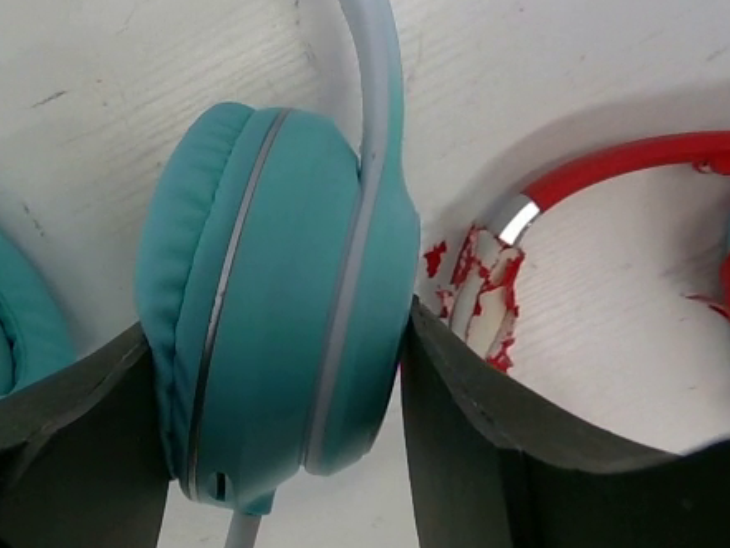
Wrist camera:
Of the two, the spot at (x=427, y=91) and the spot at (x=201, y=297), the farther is the spot at (x=427, y=91).
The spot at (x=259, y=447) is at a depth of 11.8 cm.
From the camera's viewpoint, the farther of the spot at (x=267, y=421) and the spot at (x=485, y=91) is the spot at (x=485, y=91).
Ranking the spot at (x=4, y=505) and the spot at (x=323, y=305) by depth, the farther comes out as the spot at (x=323, y=305).
